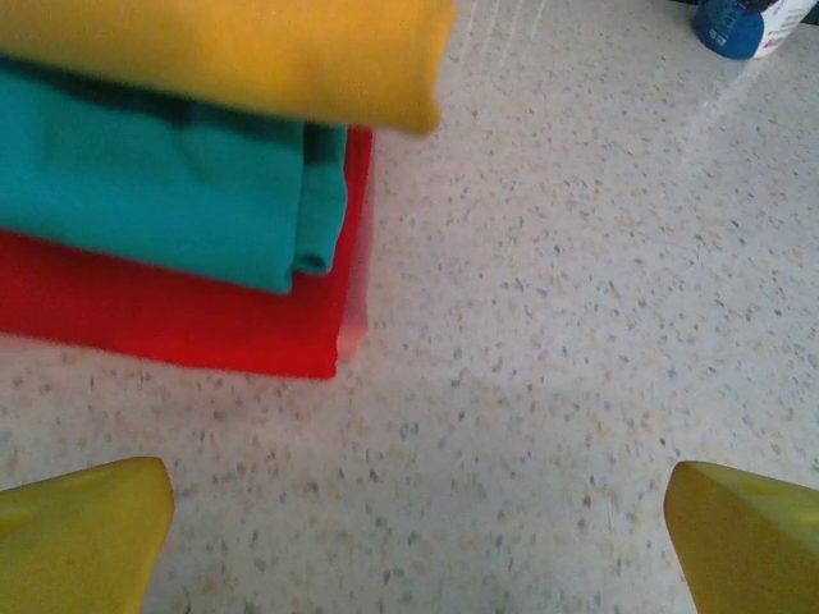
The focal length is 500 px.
Please tell me if, in the camera image, the end effector must shift up or down to be aimed at the cloth @ 137,175. Reply in plain English.
Up in the wrist-cam view.
To center the gripper on the cloth @ 137,175, go left or right? Reply in plain English.
Left, that's it.
how far in front of the tool tip is the cloth @ 137,175, along the approach
Reply in plain English.
3.7 cm.
